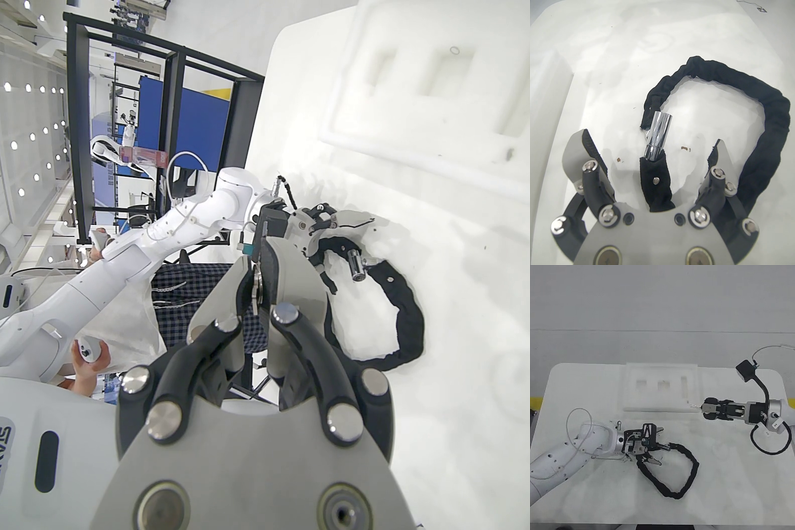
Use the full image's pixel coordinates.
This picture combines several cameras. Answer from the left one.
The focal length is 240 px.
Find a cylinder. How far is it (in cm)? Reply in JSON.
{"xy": [356, 265], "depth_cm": 35.3}
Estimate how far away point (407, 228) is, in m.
0.31
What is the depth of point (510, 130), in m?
0.20
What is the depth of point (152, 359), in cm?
70.9
